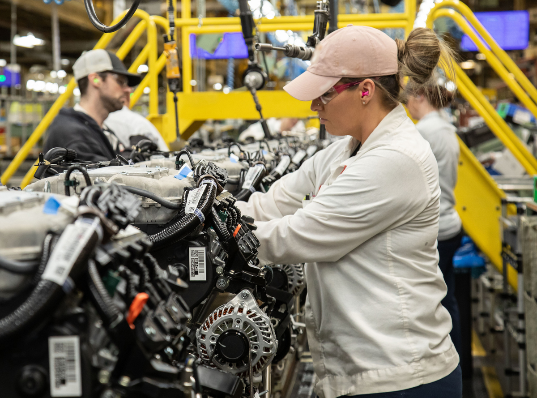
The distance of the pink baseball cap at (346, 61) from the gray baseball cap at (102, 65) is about 5.3 feet.
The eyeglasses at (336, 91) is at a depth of 6.5 feet.
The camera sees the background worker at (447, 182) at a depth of 11.2 feet.
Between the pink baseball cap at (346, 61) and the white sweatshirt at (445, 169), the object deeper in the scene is the white sweatshirt.
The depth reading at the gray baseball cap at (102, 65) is 10.9 feet.
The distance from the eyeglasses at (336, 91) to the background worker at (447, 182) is 5.1 feet.
